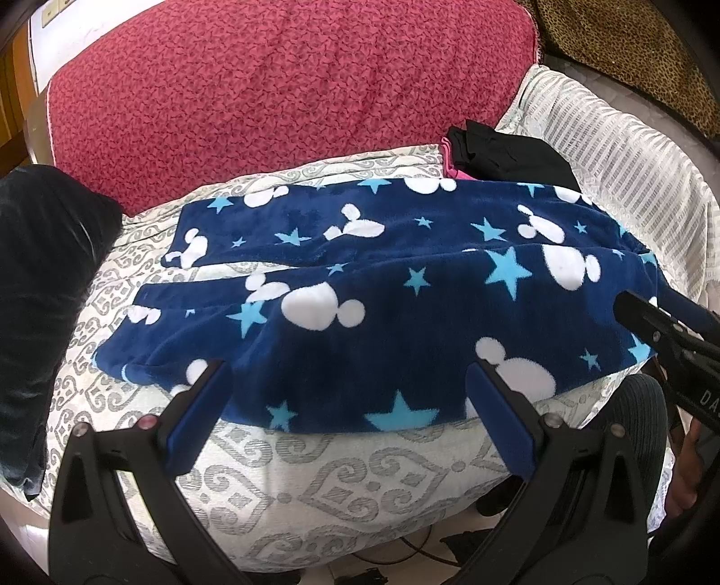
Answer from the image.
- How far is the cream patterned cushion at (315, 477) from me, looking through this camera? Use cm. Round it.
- 18 centimeters
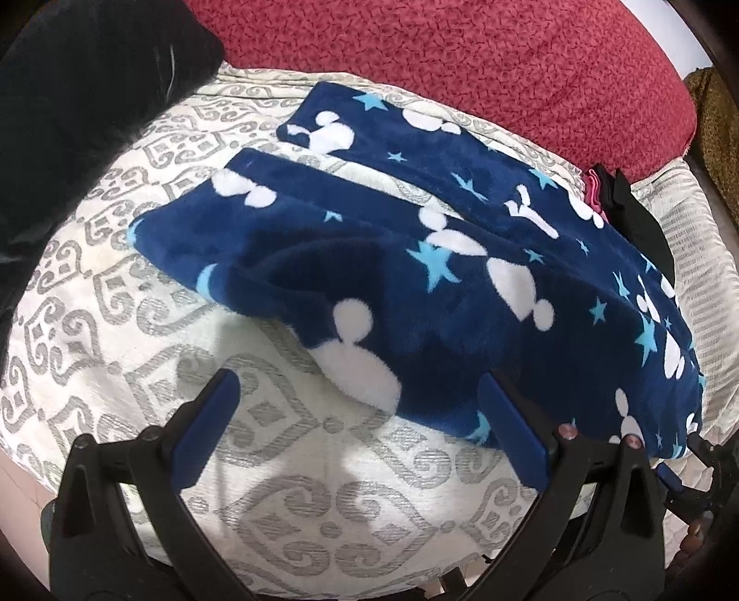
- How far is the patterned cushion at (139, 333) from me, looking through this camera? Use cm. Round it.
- 14 centimeters
